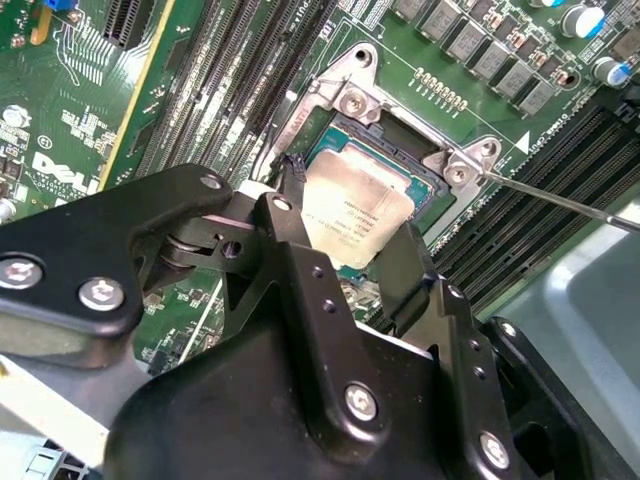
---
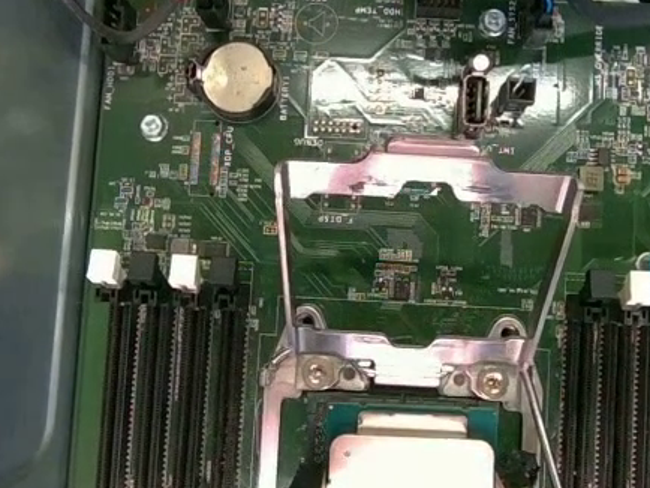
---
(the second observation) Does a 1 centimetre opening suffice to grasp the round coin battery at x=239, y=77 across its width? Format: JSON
{"estimate": false}
